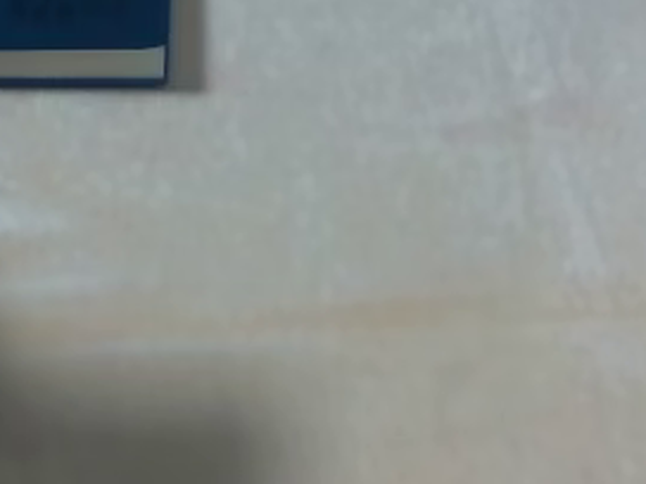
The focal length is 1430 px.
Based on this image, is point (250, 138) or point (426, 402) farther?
point (250, 138)

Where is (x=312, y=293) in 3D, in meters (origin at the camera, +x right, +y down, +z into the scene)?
(-0.003, 0.016, 0.443)

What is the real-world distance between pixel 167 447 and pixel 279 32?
0.17 m

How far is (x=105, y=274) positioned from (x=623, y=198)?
17.1cm

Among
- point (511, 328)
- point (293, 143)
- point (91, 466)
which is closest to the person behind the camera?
point (91, 466)

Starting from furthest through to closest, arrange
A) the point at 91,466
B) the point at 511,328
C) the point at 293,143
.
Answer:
1. the point at 293,143
2. the point at 511,328
3. the point at 91,466

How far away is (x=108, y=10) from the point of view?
486mm

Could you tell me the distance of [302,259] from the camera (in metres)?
0.45

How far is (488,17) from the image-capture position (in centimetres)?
52.4

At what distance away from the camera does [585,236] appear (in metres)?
0.46

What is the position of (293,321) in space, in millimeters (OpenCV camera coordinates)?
(-9, 24, 436)

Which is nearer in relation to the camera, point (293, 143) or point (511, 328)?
point (511, 328)

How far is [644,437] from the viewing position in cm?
42.0

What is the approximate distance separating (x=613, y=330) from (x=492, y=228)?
51 millimetres

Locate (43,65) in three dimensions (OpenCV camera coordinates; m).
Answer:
(-0.094, -0.060, 0.478)

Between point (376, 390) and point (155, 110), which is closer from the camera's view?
point (376, 390)

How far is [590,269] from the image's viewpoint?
1.496ft

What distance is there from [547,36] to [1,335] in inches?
8.86

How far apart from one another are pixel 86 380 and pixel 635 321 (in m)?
0.17

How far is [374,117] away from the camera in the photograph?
19.29 inches

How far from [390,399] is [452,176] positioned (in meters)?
0.09

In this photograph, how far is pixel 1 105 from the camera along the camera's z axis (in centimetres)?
48.2

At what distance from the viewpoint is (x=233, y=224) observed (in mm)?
457
